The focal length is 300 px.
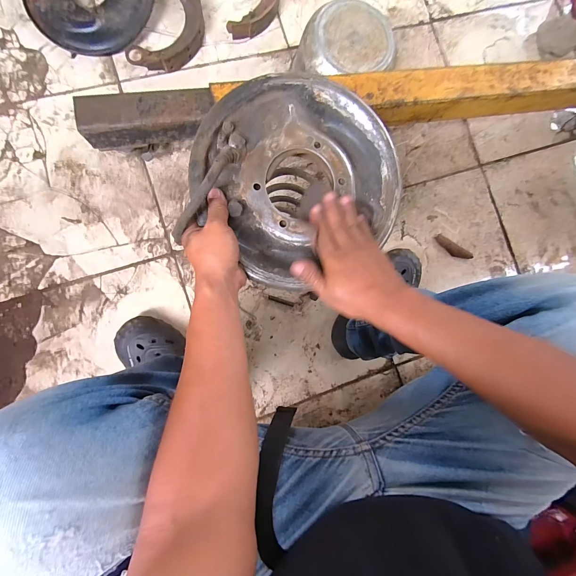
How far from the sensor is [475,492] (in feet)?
1.042

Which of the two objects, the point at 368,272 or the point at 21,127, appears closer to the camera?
the point at 368,272

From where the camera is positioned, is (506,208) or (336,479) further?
(506,208)

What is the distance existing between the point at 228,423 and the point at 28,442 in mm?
135

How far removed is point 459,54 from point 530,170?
35.5 cm

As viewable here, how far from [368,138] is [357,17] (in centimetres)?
40.5

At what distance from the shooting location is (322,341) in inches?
27.21

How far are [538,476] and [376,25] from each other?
793 mm

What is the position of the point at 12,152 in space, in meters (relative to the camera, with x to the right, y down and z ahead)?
(-0.577, -0.284, 0.628)

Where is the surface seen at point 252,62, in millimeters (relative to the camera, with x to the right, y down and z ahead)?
(-84, -533, 707)

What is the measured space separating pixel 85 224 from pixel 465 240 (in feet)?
2.911

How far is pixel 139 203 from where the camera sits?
656mm

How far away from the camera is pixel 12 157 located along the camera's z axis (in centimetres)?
62.8

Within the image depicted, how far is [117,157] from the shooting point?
65.2 cm

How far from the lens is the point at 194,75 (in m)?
0.689

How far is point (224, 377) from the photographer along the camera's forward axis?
274mm

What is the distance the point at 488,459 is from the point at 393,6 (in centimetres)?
99.8

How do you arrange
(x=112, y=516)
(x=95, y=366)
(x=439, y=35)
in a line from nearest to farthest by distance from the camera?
(x=112, y=516), (x=95, y=366), (x=439, y=35)

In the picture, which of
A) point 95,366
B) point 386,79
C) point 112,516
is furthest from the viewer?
point 95,366

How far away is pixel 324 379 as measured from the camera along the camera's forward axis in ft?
2.248

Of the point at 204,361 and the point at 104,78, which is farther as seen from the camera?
the point at 104,78

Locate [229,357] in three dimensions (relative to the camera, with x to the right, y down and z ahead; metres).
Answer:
(-0.057, 0.067, 0.291)

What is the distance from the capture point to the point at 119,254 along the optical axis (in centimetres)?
64.4
